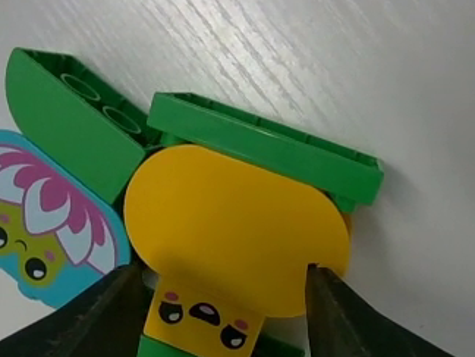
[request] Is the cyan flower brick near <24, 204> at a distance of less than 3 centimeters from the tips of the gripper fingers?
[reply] No.
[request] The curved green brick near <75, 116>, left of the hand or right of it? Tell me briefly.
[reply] The curved green brick near <75, 116>? left.
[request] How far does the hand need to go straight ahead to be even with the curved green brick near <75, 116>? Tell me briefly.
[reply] Roughly 4.1 centimeters.
